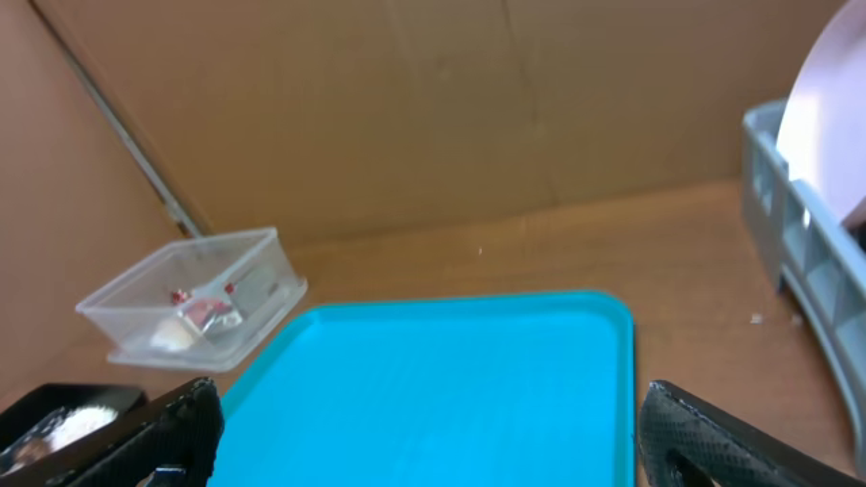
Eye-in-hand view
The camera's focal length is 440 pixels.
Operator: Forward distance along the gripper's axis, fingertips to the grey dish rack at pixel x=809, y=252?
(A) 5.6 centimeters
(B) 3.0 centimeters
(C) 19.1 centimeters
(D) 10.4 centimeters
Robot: C
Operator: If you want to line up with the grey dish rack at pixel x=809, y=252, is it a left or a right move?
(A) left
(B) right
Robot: B
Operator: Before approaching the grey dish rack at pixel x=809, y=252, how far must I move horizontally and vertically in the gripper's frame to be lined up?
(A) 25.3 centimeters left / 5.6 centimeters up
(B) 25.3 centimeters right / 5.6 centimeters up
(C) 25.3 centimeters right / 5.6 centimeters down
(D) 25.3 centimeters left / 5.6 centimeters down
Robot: C
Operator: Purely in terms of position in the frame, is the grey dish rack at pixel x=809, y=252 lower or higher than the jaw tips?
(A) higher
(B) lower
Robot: A
